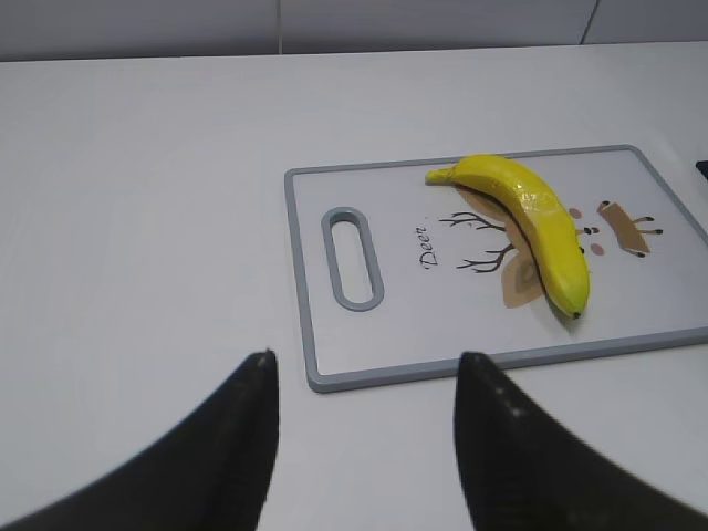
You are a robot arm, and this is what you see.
Is the end effector offset to the left relative to the board at (x=304, y=278)? Answer yes or no.
No
how far and which way, in camera directions (left/right, up/down, forward/back), is the board at (x=304, y=278) from the slot handle at (x=352, y=254)? I need it in cm. Use signs: + is left and down and forward.
3.7, 1.8, -2.1
